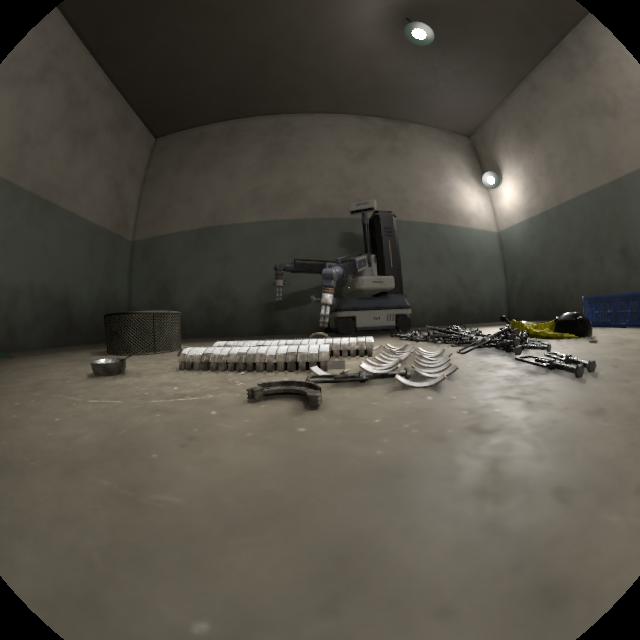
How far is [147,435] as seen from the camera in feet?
0.619

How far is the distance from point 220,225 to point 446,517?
2.544 meters

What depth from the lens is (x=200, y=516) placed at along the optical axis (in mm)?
97

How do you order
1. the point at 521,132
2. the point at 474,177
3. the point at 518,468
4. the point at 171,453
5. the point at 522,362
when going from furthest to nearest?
the point at 474,177
the point at 521,132
the point at 522,362
the point at 171,453
the point at 518,468

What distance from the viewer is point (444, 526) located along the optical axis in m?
0.083

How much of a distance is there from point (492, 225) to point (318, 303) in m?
2.361

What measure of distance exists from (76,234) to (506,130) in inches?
177.00

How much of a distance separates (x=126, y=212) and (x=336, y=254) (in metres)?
2.336

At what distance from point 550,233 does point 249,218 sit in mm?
3008

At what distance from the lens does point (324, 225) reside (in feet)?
7.316

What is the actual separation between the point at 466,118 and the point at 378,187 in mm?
1759

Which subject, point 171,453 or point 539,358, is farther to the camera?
point 539,358

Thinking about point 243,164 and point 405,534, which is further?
point 243,164

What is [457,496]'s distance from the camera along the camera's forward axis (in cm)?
10.4

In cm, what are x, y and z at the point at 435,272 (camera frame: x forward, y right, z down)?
(229.6, 117.6, -48.4)

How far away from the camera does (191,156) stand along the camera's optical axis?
7.037ft

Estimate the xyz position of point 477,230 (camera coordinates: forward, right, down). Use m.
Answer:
(2.341, 1.835, -1.043)

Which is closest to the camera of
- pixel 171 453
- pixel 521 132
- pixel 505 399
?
pixel 171 453

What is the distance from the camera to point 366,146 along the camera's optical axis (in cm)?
226.8

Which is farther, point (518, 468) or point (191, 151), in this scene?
point (191, 151)

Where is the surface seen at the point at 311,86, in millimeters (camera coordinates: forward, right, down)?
(1790, -90, -2481)

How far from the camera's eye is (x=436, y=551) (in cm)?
6.8

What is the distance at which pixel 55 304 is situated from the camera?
42.70 inches
